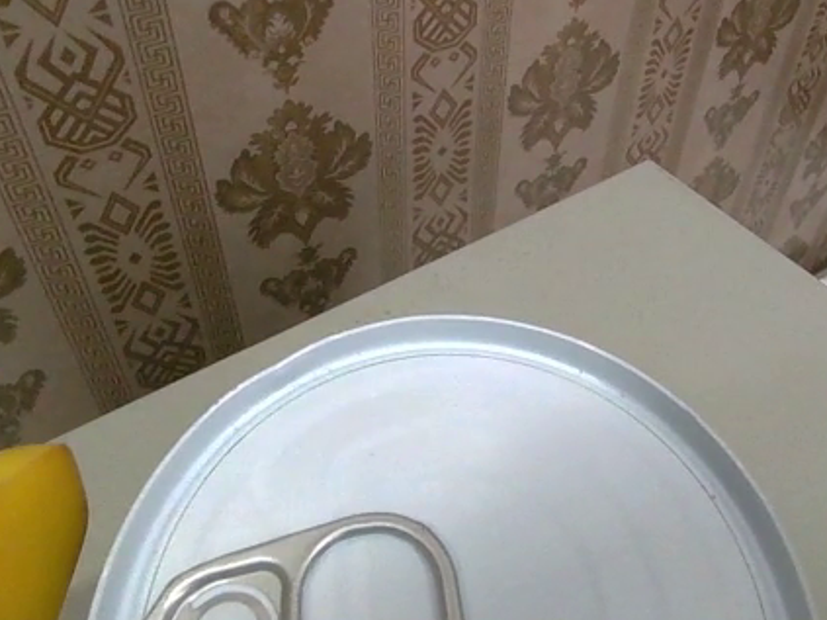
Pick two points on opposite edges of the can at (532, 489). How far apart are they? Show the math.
Actual size ≈ 7.1 cm
Opposite edges: (143, 489), (755, 489)
Size in the image = 755 - 143 = 612 px
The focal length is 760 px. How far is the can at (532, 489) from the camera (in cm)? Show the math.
Distance from the camera = focal length · actual size / size in the image = 760 · 7.1 / 612 = 8.8 cm
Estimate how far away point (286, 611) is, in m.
0.08
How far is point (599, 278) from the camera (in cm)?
20.0
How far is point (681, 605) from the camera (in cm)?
8.1
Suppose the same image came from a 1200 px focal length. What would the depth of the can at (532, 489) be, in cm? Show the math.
Distance from the camera = focal length · actual size / size in the image = 1200 · 7.1 / 612 = 13.9 cm
